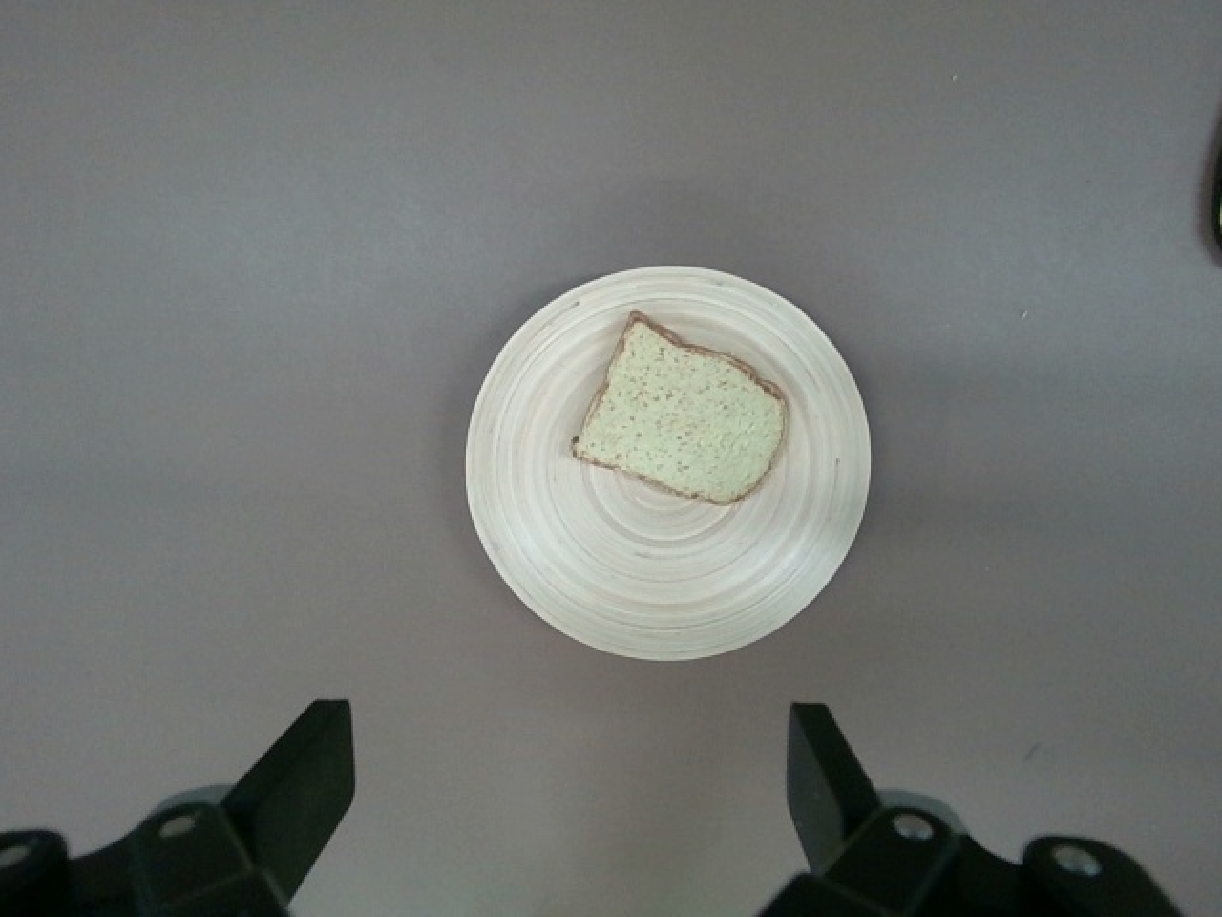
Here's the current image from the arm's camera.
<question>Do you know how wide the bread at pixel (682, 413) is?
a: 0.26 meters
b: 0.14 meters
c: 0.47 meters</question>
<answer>b: 0.14 meters</answer>
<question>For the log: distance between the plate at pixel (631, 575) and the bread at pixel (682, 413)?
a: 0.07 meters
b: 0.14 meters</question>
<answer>b: 0.14 meters</answer>
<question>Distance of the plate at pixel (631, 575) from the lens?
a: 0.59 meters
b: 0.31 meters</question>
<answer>a: 0.59 meters</answer>
